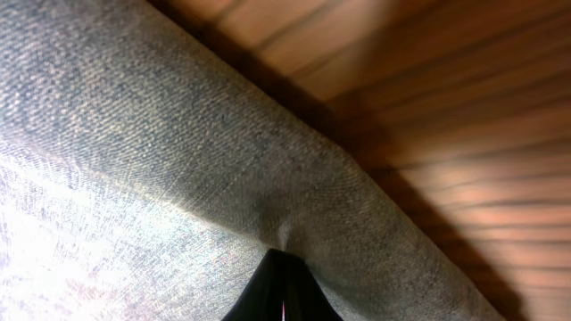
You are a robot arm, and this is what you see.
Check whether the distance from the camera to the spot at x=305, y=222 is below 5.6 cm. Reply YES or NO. NO.
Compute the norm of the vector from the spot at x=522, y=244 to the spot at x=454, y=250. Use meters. 0.016 m.
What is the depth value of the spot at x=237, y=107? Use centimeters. 6.6 cm.
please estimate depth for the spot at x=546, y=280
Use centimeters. 7.7 cm.
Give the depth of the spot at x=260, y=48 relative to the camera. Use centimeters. 6.4 cm.
